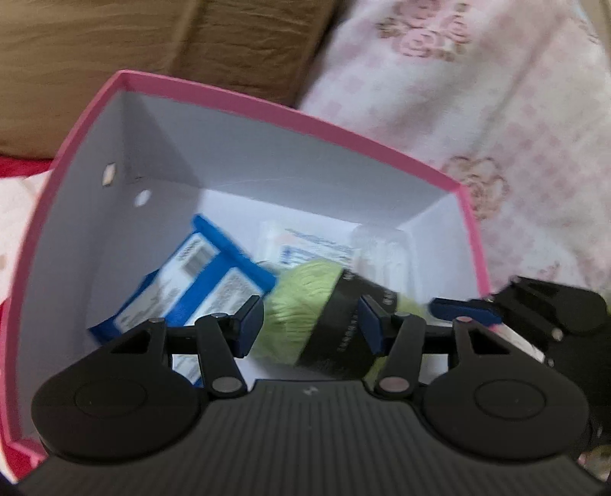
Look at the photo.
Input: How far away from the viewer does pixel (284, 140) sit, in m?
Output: I'd say 0.186 m.
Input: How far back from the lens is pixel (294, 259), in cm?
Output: Estimated at 22.2 cm.
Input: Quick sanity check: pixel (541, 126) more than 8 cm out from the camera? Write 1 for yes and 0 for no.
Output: 1
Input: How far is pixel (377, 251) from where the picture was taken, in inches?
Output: Estimated at 10.1 in.
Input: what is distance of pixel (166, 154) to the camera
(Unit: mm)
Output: Pixel (166, 154) sits about 192 mm away.
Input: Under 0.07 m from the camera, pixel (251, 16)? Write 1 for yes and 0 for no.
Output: 0
